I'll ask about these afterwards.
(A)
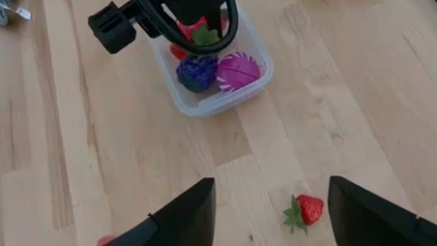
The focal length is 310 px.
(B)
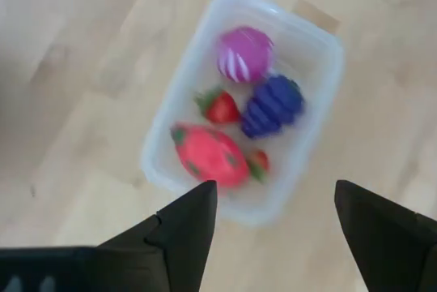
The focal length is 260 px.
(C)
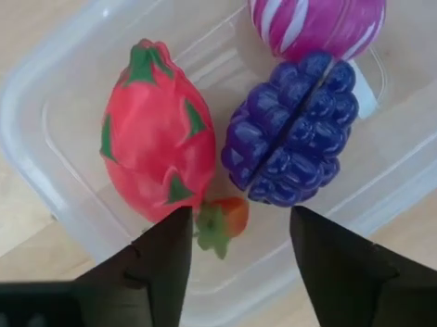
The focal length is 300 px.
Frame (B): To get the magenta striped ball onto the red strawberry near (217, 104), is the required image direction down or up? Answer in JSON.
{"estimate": "down"}
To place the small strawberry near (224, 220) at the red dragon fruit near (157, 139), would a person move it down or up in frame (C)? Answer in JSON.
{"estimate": "up"}
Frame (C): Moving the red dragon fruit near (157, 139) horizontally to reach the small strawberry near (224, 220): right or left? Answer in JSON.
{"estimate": "right"}
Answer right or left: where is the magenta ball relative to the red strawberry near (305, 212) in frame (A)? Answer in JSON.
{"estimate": "left"}
